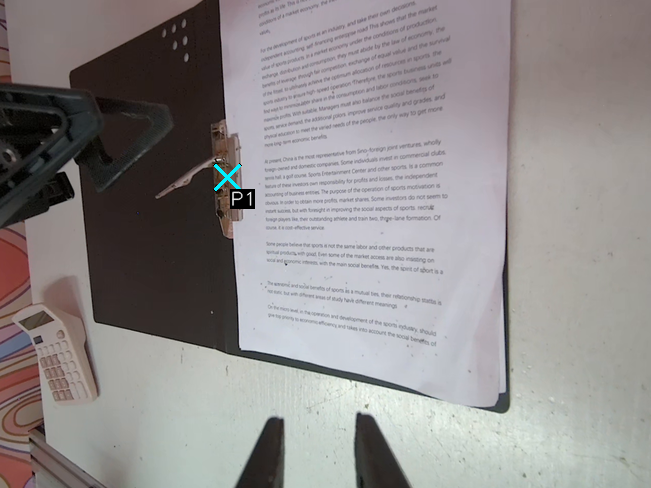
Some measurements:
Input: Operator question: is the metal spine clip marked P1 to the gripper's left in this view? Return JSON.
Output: {"estimate": true}
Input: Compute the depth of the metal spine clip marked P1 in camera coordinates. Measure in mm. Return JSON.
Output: {"estimate_mm": 317}
